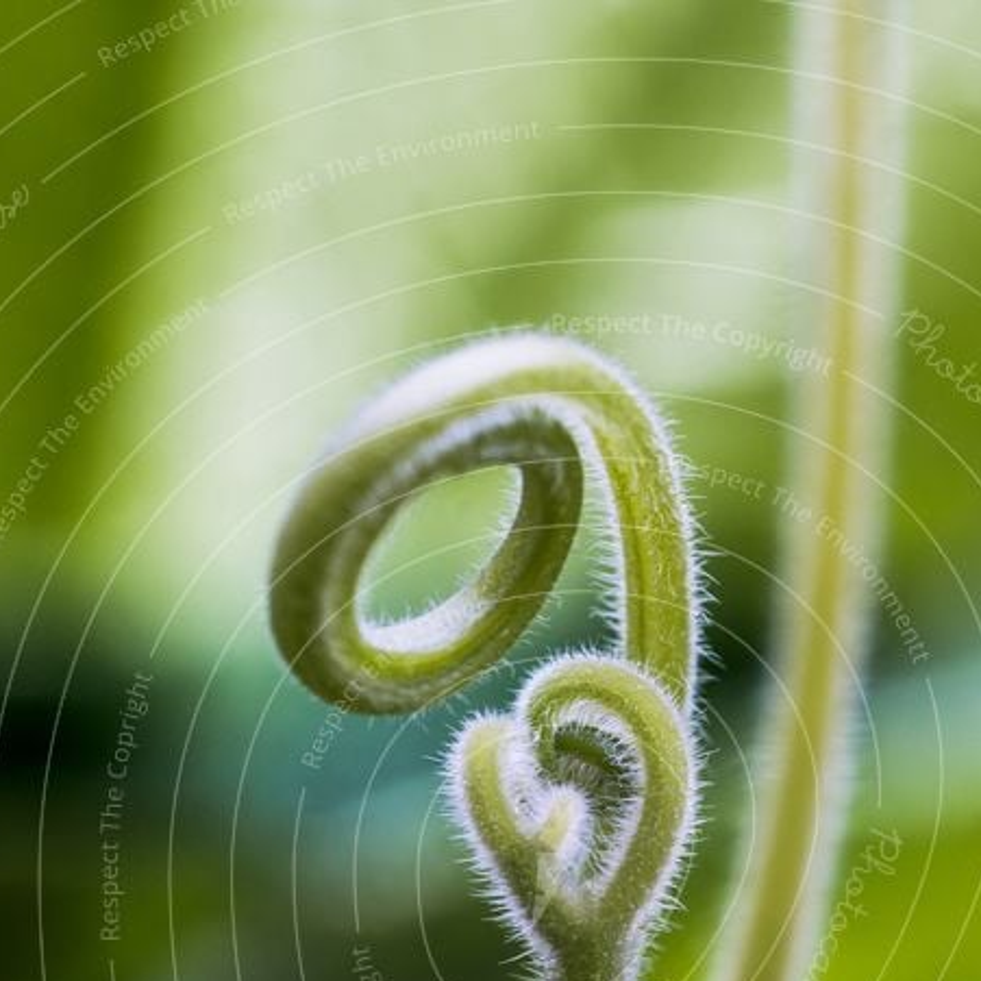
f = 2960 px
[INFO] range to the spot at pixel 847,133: 4.1 in.
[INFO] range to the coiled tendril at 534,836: 3.5 in.
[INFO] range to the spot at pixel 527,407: 3.4 in.
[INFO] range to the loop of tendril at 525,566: 3.7 in.
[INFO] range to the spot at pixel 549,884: 3.4 in.
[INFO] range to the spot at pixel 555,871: 3.4 in.
